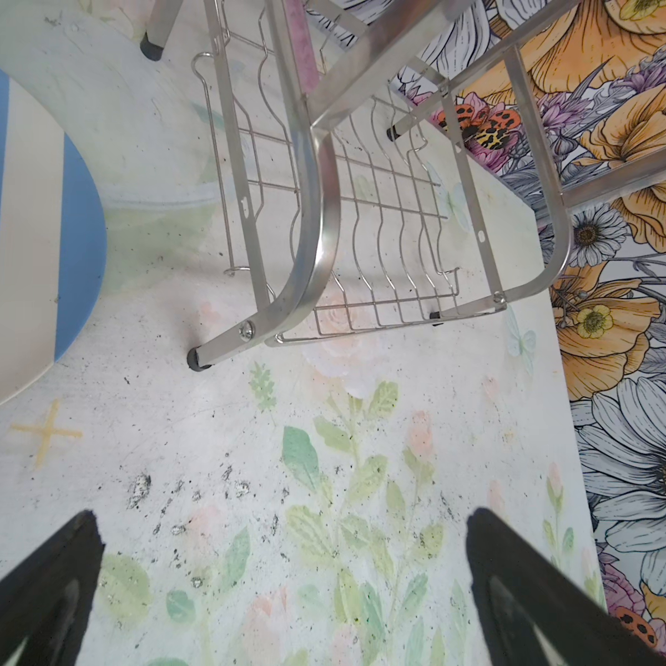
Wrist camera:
If you traced a finger across the picture starting from its right side, would it hit the faint yellow cross seen at 45,431 after the rack leg seen at 152,40?
yes
To correct an aim that landed on the faint yellow cross seen at 45,431 when the rack leg seen at 152,40 was the target, which way in the image should it move, left or right?
right
If the image is covered over from the bottom upward, is the faint yellow cross seen at 45,431 hidden before the rack leg seen at 152,40?
yes
